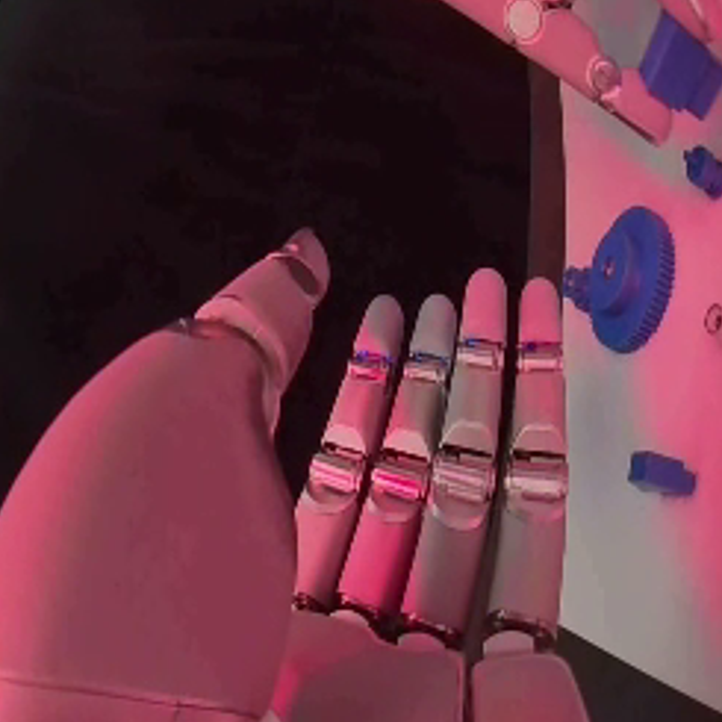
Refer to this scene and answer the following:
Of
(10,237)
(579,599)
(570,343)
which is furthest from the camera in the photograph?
(10,237)

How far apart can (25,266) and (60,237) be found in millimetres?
92

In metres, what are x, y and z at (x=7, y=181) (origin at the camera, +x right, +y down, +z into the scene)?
(-0.730, -0.327, 0.585)

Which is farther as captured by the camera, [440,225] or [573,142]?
[440,225]

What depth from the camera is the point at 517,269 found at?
2.092 feet

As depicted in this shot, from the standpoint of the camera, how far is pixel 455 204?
25.70 inches

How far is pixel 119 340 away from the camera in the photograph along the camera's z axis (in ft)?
1.865

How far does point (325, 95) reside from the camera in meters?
0.674

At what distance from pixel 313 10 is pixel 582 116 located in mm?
658

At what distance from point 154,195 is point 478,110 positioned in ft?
1.985

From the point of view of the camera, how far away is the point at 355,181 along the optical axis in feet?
2.131

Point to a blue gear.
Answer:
(632, 281)

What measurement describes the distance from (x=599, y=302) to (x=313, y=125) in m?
0.597

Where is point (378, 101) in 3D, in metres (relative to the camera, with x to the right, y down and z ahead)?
(0.048, -0.375, 0.679)

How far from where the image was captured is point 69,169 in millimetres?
604

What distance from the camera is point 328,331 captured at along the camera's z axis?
0.600 meters

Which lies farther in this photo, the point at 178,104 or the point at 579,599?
the point at 178,104

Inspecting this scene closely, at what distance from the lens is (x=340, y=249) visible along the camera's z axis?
2.057 feet
